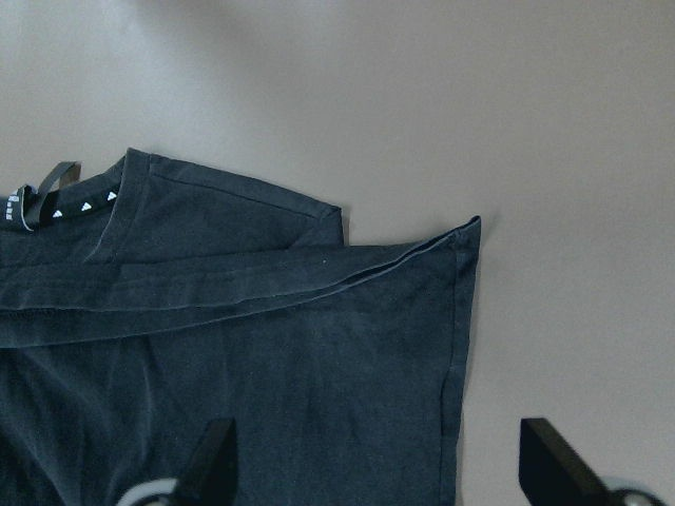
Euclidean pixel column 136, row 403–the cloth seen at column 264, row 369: 8.6 cm.
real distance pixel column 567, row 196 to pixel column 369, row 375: 15.5 cm.
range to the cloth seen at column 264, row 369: 29.4 cm.
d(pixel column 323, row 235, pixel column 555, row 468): 21.0 cm.
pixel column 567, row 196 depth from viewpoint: 28.2 cm.
